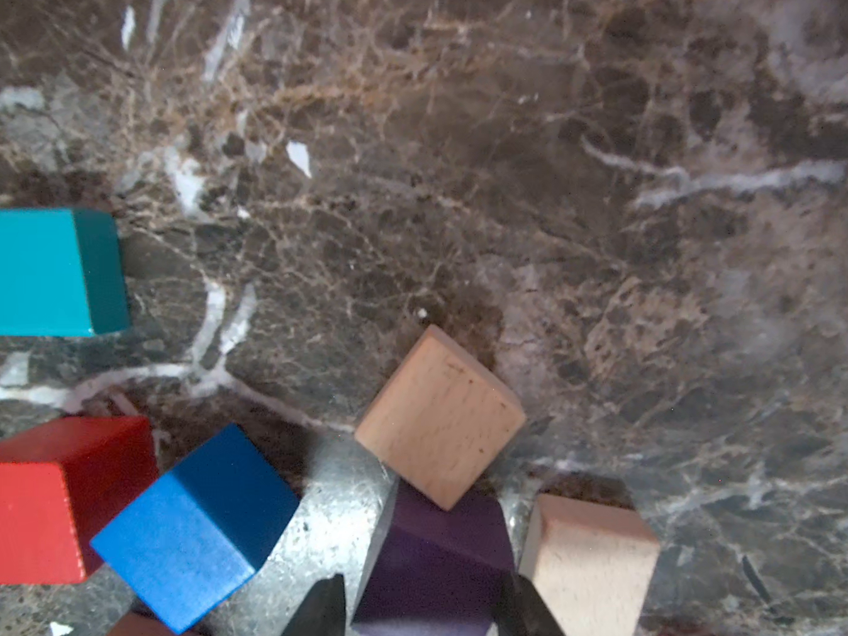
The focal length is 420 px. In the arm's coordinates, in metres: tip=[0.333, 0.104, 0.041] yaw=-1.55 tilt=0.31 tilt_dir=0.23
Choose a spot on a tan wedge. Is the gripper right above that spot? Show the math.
Tan wedge: at (588, 573)
Spot straight below the gripper: (418, 600)
Error right in the picture ≈ 0.042 m
Error up in the picture ≈ -0.003 m
Picture right, in the arm's axes = (cos(yaw), sin(yaw)) = (cos(-1.55), sin(-1.55)) = (0.021, -1.000)
Picture up, in the arm's axes = (-sin(yaw), cos(yaw)) = (1.000, 0.021)
Move = error right × picture right + error up × picture up = 0.042 × (0.021, -1.000) + (-0.003) × (1.000, 0.021) = (-0.002, -0.042) m
New position = tip + move = (0.333, 0.104) + (-0.002, -0.042) = (0.331, 0.062) m
Distance to move = √((-0.002)² + (-0.042)²) = 0.042 m
Lined up (within 0.02 m)? 0.042 ≥ 0.02, so no
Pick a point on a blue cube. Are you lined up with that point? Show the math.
Blue cube: at (195, 528)
Spot straight below the gripper: (418, 600)
Error right in the picture ≈ -0.051 m
Error up in the picture ≈ 0.015 m
Picture right, in the arm's axes = (cos(yaw), sin(yaw)) = (cos(-1.55), sin(-1.55)) = (0.021, -1.000)
Picture up, in the arm's axes = (-sin(yaw), cos(yaw)) = (1.000, 0.021)
Move = error right × picture right + error up × picture up = -0.051 × (0.021, -1.000) + 0.015 × (1.000, 0.021) = (0.014, 0.051) m
New position = tip + move = (0.333, 0.104) + (0.014, 0.051) = (0.347, 0.155) m
Distance to move = √(0.014² + 0.051²) = 0.053 m
Lined up (within 0.02 m)? 0.053 ≥ 0.02, so no
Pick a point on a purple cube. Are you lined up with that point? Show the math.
Purple cube: at (438, 534)
Spot straight below the gripper: (418, 600)
Error right in the picture ≈ 0.004 m
Error up in the picture ≈ 0.013 m
Picture right, in the arm's axes = (cos(yaw), sin(yaw)) = (cos(-1.55), sin(-1.55)) = (0.021, -1.000)
Picture up, in the arm's axes = (-sin(yaw), cos(yaw)) = (1.000, 0.021)
Move = error right × picture right + error up × picture up = 0.004 × (0.021, -1.000) + 0.013 × (1.000, 0.021) = (0.013, -0.004) m
New position = tip + move = (0.333, 0.104) + (0.013, -0.004) = (0.346, 0.100) m
Distance to move = √(0.013² + (-0.004)²) = 0.014 m
Lined up (within 0.02 m)? 0.014 < 0.02, so yes
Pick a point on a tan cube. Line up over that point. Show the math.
Tan cube: at (441, 418)
Spot straight below the gripper: (418, 600)
Error right in the picture ≈ 0.005 m
Error up in the picture ≈ 0.037 m
Picture right, in the arm's axes = (cos(yaw), sin(yaw)) = (cos(-1.55), sin(-1.55)) = (0.021, -1.000)
Picture up, in the arm's axes = (-sin(yaw), cos(yaw)) = (1.000, 0.021)
Move = error right × picture right + error up × picture up = 0.005 × (0.021, -1.000) + 0.037 × (1.000, 0.021) = (0.037, -0.004) m
New position = tip + move = (0.333, 0.104) + (0.037, -0.004) = (0.370, 0.100) m
Distance to move = √(0.037² + (-0.004)²) = 0.037 m
Lined up already (within 0.02 m)? 0.037 ≥ 0.02, so no
